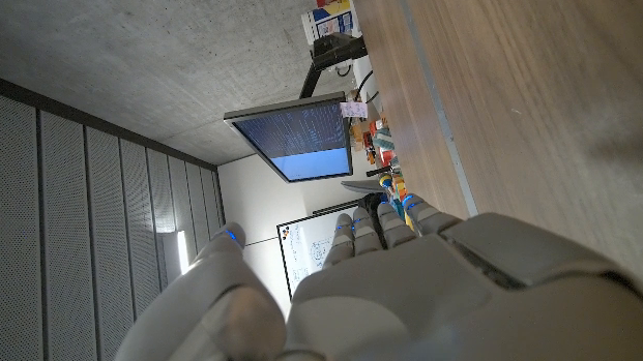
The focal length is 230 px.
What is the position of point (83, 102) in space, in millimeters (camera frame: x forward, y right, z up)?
(1341, -1376, 409)

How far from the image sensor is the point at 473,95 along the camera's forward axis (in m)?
0.200

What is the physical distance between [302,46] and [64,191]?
1474 millimetres

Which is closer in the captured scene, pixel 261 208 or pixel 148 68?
pixel 148 68

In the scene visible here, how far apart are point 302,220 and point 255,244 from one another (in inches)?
28.31

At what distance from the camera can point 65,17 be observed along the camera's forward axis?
935 mm

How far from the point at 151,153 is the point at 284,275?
1547mm

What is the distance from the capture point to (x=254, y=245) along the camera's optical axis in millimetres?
2411

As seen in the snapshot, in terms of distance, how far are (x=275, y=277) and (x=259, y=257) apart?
0.873 ft

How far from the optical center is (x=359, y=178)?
2.394 meters

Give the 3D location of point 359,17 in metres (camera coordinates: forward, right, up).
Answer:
(0.578, 0.092, 0.362)

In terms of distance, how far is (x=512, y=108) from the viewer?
0.161 metres

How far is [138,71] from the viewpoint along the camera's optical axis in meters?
1.241

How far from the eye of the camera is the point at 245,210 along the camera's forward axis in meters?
2.483

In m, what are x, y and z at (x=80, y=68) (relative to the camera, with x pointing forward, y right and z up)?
(1.149, -1.185, 0.502)

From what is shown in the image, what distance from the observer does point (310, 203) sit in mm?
2427

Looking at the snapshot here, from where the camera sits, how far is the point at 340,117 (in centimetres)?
72.0

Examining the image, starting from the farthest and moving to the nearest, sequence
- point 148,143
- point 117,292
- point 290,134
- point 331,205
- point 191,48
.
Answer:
point 331,205 → point 148,143 → point 117,292 → point 191,48 → point 290,134

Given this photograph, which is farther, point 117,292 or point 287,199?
point 287,199

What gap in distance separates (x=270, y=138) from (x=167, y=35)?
783 mm

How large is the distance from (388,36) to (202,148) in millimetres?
2165

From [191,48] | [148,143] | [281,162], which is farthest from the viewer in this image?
[148,143]
